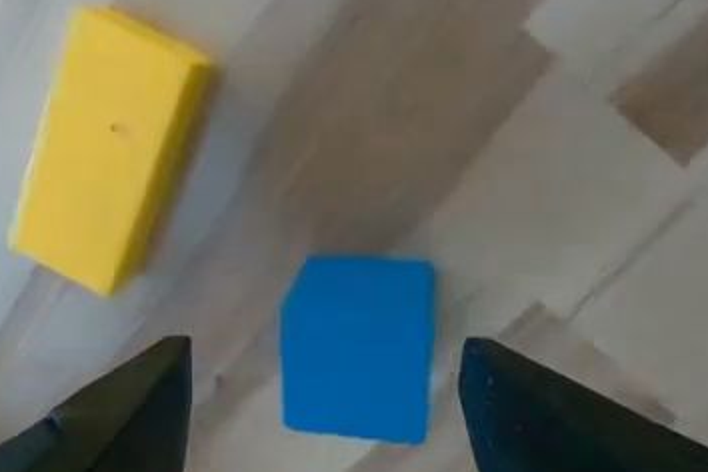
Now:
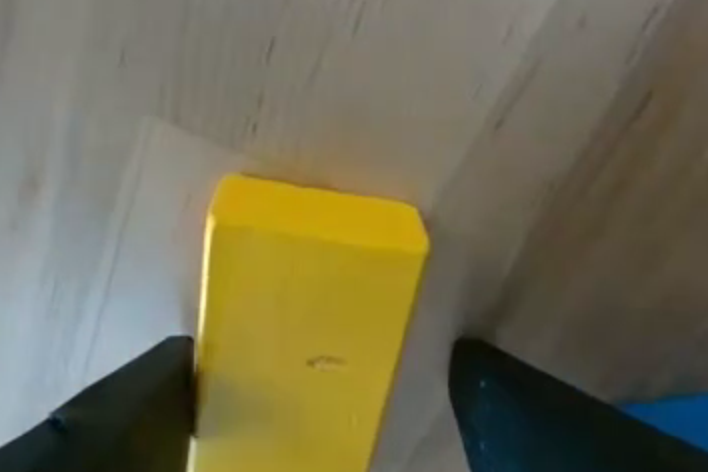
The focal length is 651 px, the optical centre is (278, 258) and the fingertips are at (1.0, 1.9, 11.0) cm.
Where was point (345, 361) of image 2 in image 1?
[138, 134]
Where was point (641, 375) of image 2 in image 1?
[339, 232]
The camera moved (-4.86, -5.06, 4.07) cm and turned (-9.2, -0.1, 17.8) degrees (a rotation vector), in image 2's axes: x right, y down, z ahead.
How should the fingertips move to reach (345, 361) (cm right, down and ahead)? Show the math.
Match in image 1: (138, 134)
Lens distortion: small
Corrected for the turn = (138, 134) rotated by (9.2, 0.1, -17.8) degrees = (85, 75)
Disparity in y = 75 - 361 = -286 px
Pixels from centre = 75 - 258 = -183 px
Depth = (focal length × move down - pixels from centre × move ahead) / disparity = (651 × (-5.06) - (-183) × 4.07) / (-286) = (-3294.06 - (-744.81)) / (-286) = -2549.25 / (-286) = 8.9 cm
Right of the camera = (x - centre x) × depth / focal length = (345 - 278) × 8.9 / 651 = 0.9 cm
Down from the camera = (y - centre y) × depth / focal length = (361 - 258) × 8.9 / 651 = 1.4 cm
From the fingertips = (right, down, depth) - fingertips = (0.9, 1.4, 8.9) - (1.0, 1.9, 11.0) = (-0.1, -0.5, -2.1) cm
Between the fingers? maybe
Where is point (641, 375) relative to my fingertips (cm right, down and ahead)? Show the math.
Match in image 1: (339, 232)
Lens distortion: small
Corrected for the turn = (339, 232) rotated by (9.2, 0.1, -17.8) degrees = (314, 109)
Disparity in x = 314 - 641 = -327 px
Pixels from centre = 314 - 278 = 36 px
Depth = (focal length × move right - pixels from centre × move ahead) / disparity = (651 × (-4.86) - 36 × 4.07) / (-327) = (-3163.86 - 146.52) / (-327) = -3310.38 / (-327) = 10.1 cm
Right of the camera = (x - centre x) × depth / focal length = (641 - 278) × 10.1 / 651 = 5.6 cm
Down from the camera = (y - centre y) × depth / focal length = (375 - 258) × 10.1 / 651 = 1.8 cm
From the fingertips = (right, down, depth) - fingertips = (5.6, 1.8, 10.1) - (1.0, 1.9, 11.0) = (4.6, -0.1, -0.9) cm
Between the fingers? maybe
